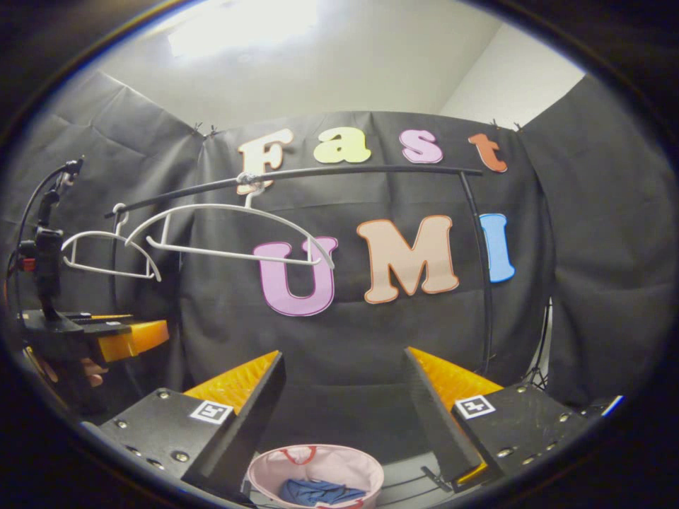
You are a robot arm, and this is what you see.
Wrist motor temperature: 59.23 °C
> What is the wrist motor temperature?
The wrist motor temperature is 59.23 °C.
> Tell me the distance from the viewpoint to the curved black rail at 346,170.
42.7 centimeters.
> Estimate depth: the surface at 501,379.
61.7 centimeters.
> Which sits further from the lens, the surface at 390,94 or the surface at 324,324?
The surface at 390,94.
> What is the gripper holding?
Nothing
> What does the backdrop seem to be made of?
Black fabric
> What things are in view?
There are two white hangers on a black rail, colourful letters on a dark backdrop, a pink basket with something blue inside, a gripper's open jaws, and another device at the left.
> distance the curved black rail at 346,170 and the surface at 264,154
61.8 centimeters.
